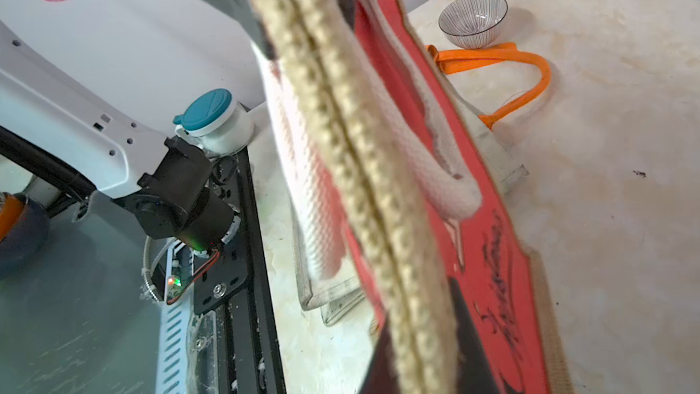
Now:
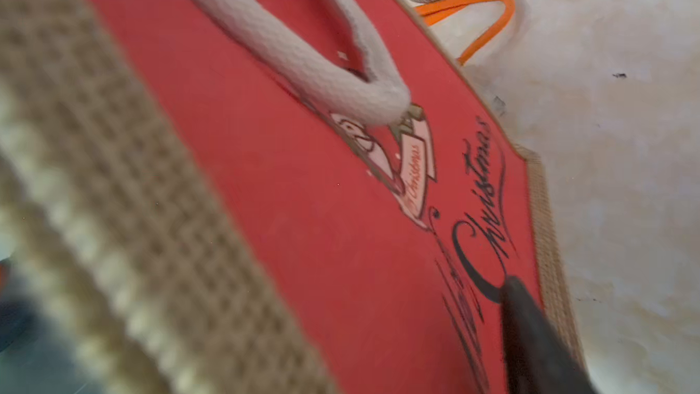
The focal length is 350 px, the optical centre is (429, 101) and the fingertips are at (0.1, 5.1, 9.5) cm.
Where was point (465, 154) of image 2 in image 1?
[483, 247]
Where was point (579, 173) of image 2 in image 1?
[588, 259]
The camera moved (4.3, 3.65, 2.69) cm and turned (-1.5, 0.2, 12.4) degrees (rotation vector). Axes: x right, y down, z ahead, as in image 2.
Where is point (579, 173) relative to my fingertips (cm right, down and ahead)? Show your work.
In image 1: (588, 259)
Lens distortion: small, but non-square pixels can throw off triangulation
Depth ≈ 31.7 cm
Right of the camera ≈ 13.7 cm
Down from the camera ≈ 6.0 cm
Offset = (right, down, depth) - fingertips = (13.7, 6.0, 31.7) - (0.1, 5.1, 9.5) = (13.6, 0.9, 22.2) cm
Would the fingertips close on that exact spot? no
